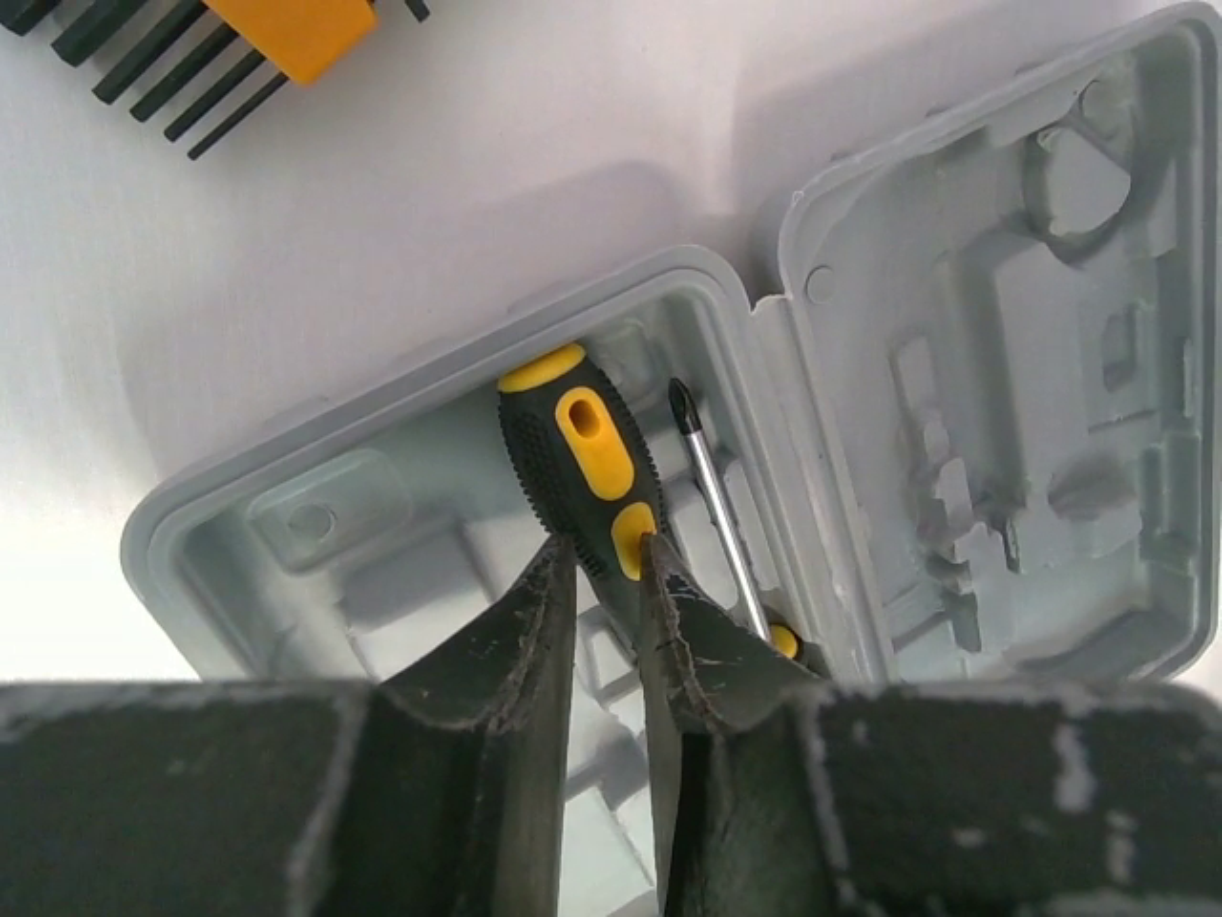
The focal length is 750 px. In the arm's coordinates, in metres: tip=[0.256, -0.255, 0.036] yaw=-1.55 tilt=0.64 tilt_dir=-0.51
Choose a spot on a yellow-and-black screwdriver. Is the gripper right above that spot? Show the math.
Yellow-and-black screwdriver: at (579, 453)
Spot straight below the gripper: (605, 552)
Gap right in the image ≈ -0.006 m
Gap up in the image ≈ 0.022 m
Image right, in the arm's axes = (cos(yaw), sin(yaw)) = (cos(-1.55), sin(-1.55)) = (0.021, -1.000)
Image up, in the arm's axes = (-sin(yaw), cos(yaw)) = (1.000, 0.021)
Move = gap right · image right + gap up · image up = -0.006 · (0.021, -1.000) + 0.022 · (1.000, 0.021) = (0.022, 0.006) m
Target = tip + move = (0.256, -0.255) + (0.022, 0.006) = (0.278, -0.249) m
Length of the move = √(0.022² + 0.006²) = 0.023 m
Lined up (within 0.02 m)? 0.023 ≥ 0.02, so no
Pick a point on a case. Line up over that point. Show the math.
Case: at (961, 405)
Spot straight below the gripper: (605, 552)
Gap right in the image ≈ 0.103 m
Gap up in the image ≈ 0.016 m
Image right, in the arm's axes = (cos(yaw), sin(yaw)) = (cos(-1.55), sin(-1.55)) = (0.021, -1.000)
Image up, in the arm's axes = (-sin(yaw), cos(yaw)) = (1.000, 0.021)
Move = gap right · image right + gap up · image up = 0.103 · (0.021, -1.000) + 0.016 · (1.000, 0.021) = (0.018, -0.103) m
Target = tip + move = (0.256, -0.255) + (0.018, -0.103) = (0.274, -0.358) m
Length of the move = √(0.018² + (-0.103)²) = 0.105 m
Lined up already (within 0.02 m)? 0.105 ≥ 0.02, so no
